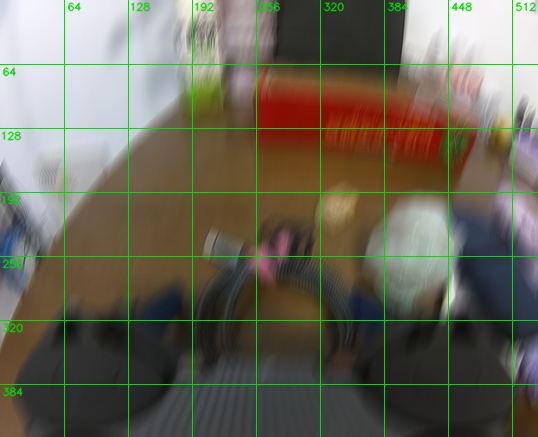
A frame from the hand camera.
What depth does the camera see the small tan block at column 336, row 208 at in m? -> 0.205
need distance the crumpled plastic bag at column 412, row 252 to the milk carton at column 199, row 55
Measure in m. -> 0.470
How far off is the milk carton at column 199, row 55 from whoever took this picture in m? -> 0.399
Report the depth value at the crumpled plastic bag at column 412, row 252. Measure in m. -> 0.130
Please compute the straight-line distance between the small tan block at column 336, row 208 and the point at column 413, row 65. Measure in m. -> 0.453
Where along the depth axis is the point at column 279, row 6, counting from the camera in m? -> 0.371
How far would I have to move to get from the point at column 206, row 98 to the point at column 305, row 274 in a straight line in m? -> 0.436
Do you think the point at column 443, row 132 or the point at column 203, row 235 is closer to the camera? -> point at column 203, row 235
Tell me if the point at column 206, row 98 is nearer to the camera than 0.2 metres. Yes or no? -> No
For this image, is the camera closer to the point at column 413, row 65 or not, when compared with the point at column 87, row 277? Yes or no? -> No
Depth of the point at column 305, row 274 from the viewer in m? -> 0.151
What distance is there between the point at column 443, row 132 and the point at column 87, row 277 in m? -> 0.431
